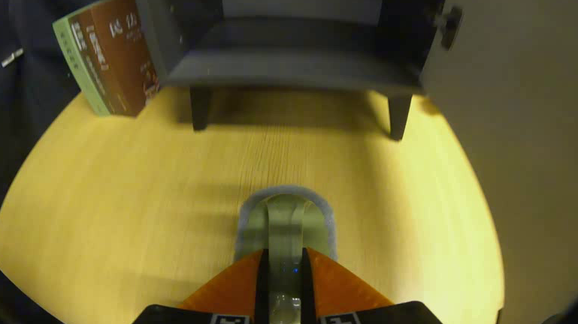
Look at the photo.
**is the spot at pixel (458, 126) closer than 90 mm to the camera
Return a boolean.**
false

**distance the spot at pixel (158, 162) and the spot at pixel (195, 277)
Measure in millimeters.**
~202 mm

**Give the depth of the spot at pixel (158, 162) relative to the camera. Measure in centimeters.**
~34.0 cm

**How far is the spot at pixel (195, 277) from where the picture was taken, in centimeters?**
~24.5 cm

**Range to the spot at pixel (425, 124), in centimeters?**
~40.6 cm

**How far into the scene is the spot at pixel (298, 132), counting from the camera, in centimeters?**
~38.2 cm

